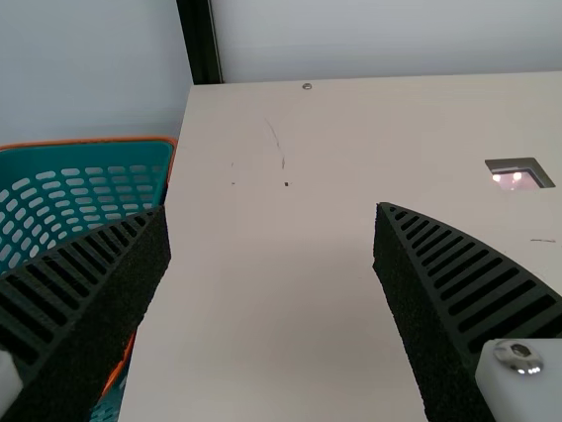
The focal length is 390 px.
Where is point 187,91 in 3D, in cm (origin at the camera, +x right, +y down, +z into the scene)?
(-15.1, -19.3, 63.0)

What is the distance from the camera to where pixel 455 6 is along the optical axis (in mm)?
538

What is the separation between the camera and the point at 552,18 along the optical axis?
55.3cm

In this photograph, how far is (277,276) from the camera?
13.44 inches

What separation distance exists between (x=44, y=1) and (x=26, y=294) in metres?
0.592

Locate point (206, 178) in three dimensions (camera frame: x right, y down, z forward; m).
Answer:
(-0.082, -0.035, 0.429)

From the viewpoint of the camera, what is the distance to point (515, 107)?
50.4 centimetres

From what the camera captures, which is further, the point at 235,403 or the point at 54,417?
the point at 235,403

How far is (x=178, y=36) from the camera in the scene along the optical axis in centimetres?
56.4

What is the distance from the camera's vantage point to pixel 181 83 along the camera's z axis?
0.620m

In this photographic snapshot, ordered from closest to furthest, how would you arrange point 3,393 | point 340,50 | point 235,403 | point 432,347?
point 3,393
point 432,347
point 235,403
point 340,50

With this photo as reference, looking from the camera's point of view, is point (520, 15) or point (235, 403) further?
point (520, 15)

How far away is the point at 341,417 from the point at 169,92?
1.785 ft

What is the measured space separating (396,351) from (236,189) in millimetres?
225

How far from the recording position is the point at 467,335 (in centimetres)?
7.7

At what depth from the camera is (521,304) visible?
0.081 m

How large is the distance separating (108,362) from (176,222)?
0.297 m

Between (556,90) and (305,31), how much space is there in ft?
1.207

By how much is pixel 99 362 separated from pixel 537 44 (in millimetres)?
719

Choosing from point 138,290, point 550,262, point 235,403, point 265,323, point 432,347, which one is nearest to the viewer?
point 432,347

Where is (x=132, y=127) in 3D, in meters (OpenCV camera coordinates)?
(-0.258, -0.145, 0.677)

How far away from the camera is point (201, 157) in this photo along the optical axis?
0.454m

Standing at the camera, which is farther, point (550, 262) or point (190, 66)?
point (190, 66)
